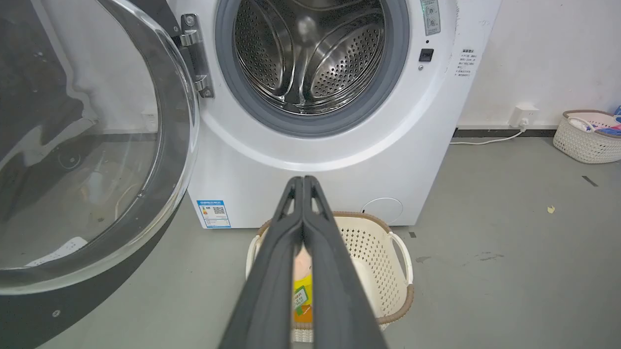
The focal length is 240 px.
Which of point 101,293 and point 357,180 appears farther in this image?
point 357,180

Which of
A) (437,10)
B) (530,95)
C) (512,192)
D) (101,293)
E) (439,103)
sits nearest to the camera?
(101,293)

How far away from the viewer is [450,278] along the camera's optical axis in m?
0.60

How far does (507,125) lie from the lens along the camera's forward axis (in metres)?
1.09

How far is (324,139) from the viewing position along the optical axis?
1.735ft

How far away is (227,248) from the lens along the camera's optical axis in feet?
2.19

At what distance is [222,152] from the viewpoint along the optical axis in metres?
0.52

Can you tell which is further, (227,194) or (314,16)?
(314,16)

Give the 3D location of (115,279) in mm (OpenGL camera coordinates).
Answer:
(-269, -144, -321)

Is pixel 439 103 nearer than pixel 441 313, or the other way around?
pixel 439 103

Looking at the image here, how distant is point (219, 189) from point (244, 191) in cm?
5.9

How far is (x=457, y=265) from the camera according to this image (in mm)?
629

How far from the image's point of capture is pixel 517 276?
0.60 m

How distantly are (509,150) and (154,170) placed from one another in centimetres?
132.4

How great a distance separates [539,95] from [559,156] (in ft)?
0.92

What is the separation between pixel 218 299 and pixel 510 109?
1346 mm

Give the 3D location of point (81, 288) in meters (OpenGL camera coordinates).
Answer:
(-0.282, -0.141, -0.282)

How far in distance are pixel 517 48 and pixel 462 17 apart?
79.7 centimetres

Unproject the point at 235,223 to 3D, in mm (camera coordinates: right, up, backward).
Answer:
(-210, -137, -668)

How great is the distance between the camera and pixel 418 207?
64.8 cm

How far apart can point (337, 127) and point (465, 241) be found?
517 mm

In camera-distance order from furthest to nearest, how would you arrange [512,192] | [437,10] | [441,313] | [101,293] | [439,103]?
1. [512,192]
2. [441,313]
3. [439,103]
4. [437,10]
5. [101,293]

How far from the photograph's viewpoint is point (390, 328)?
0.51m
